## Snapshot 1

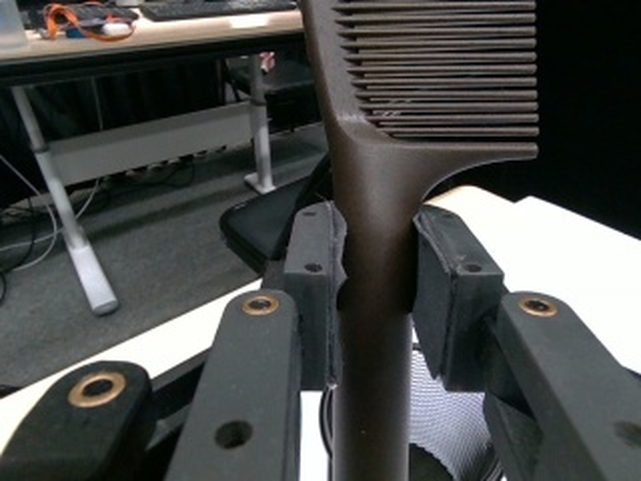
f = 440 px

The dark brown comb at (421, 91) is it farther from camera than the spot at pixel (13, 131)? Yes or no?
no
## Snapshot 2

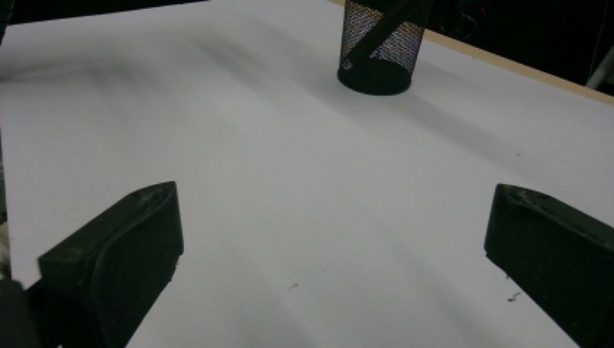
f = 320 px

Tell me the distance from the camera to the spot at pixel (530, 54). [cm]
150.9 cm
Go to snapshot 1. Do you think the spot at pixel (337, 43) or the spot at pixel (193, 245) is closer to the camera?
the spot at pixel (337, 43)
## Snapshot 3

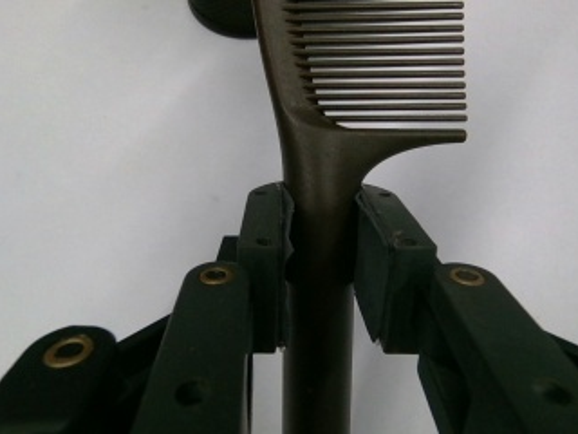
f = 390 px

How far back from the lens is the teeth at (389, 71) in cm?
9.5 cm
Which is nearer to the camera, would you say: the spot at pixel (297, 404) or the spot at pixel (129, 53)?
the spot at pixel (297, 404)
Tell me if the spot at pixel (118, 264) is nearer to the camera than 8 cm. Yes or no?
no
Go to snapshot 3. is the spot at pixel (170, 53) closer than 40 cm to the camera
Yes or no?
yes
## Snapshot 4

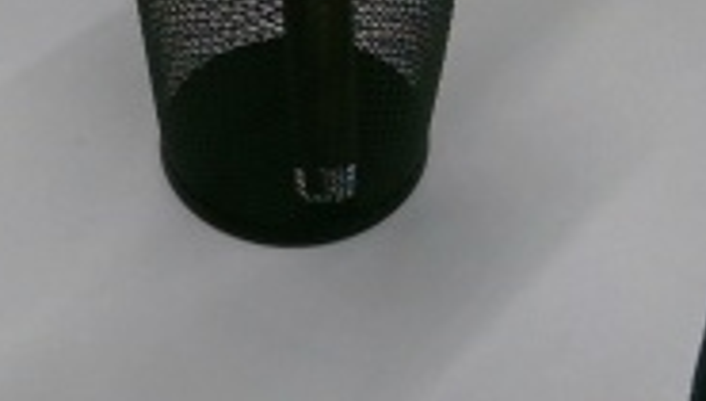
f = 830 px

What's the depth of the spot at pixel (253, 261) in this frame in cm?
23.6 cm
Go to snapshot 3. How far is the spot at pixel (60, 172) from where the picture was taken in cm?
19.5 cm
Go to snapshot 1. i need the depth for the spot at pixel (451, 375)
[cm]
8.1 cm
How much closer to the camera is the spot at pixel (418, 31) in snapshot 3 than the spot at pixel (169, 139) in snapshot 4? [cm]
13.6 cm
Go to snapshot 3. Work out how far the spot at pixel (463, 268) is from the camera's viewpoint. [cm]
7.3 cm
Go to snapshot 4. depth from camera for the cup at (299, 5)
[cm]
17.1 cm
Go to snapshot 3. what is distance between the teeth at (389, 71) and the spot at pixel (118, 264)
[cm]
14.0 cm
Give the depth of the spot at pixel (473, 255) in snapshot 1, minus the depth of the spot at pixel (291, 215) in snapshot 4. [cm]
-15.0 cm
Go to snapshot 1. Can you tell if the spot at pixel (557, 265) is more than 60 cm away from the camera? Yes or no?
no
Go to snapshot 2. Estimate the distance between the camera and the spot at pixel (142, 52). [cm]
38.9 cm
